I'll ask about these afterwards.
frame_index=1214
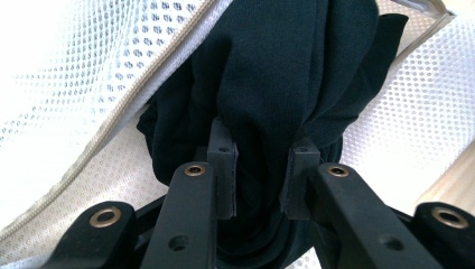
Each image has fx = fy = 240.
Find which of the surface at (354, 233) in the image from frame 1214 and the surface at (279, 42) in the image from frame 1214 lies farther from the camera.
the surface at (279, 42) in the image from frame 1214
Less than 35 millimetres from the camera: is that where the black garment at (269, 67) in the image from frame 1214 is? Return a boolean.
false
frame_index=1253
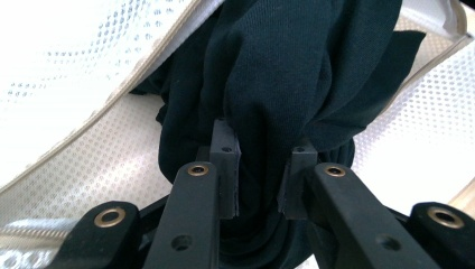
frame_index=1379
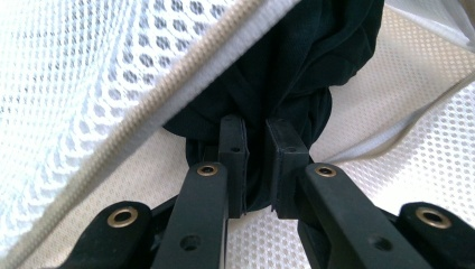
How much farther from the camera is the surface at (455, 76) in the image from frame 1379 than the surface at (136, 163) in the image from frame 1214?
61 millimetres
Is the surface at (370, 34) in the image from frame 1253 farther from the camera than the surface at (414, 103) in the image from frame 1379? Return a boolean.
false
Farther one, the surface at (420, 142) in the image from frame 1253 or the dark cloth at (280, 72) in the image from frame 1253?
the surface at (420, 142) in the image from frame 1253
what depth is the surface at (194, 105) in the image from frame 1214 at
103 millimetres
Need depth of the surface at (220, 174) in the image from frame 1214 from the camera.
81 millimetres
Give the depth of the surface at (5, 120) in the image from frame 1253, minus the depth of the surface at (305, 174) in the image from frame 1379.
76 millimetres
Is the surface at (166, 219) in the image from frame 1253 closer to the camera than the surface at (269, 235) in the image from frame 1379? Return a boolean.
true
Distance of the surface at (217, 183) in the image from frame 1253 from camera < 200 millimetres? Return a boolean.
true
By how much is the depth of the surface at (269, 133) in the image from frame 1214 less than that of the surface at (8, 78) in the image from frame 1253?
77 millimetres
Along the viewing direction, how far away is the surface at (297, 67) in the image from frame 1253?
78 millimetres
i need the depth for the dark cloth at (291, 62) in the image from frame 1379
86 millimetres
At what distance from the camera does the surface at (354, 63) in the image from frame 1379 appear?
109 millimetres
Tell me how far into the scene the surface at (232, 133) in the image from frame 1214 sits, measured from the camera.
88 millimetres
